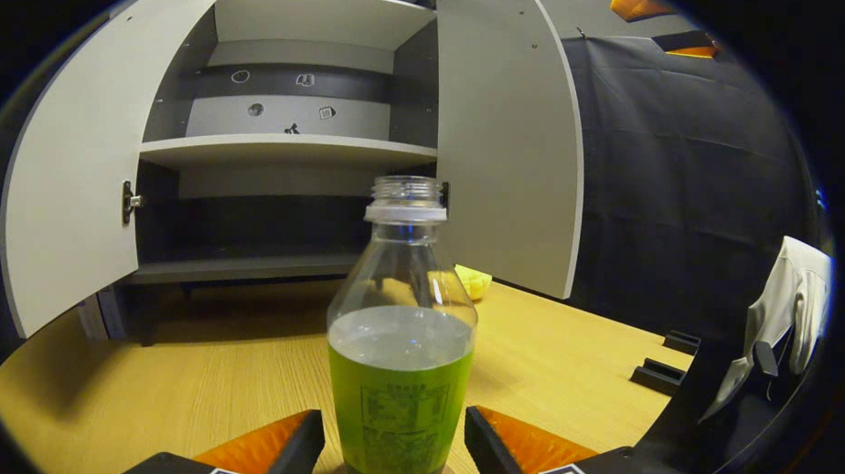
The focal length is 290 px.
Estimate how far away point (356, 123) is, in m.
0.619
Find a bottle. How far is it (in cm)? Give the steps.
Pixel: (402, 316)
Edges: (328, 341), (474, 341)
Apparent span = 474 − 328 = 146 px
Physical span ≈ 6.1 cm
Depth = focal length × physical span ÷ apparent span = 290 × 6.1 ÷ 146 = 12.1 cm
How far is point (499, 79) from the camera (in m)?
0.283
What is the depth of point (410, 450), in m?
0.118
